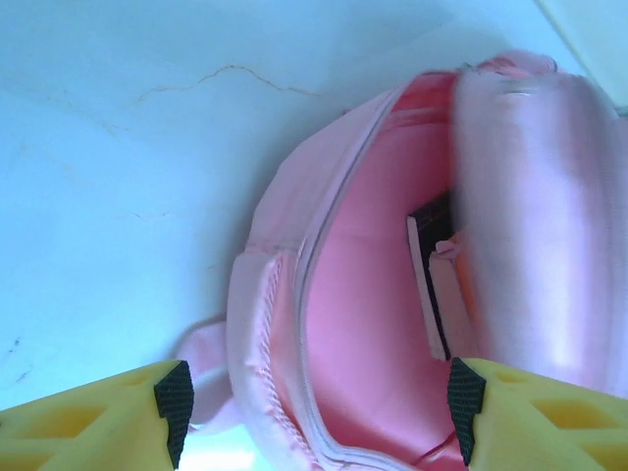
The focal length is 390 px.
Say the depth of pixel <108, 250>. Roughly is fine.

20 cm from the camera.

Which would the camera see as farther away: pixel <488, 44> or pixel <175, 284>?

I'd go with pixel <488, 44>.

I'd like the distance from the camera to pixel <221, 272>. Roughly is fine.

24 cm.

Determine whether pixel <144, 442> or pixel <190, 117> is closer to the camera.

That's pixel <144, 442>.

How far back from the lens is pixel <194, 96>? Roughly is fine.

Around 23 cm.

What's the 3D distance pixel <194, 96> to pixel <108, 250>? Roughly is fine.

That's roughly 10 cm.

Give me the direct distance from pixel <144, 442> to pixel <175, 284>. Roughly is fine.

Close to 16 cm.

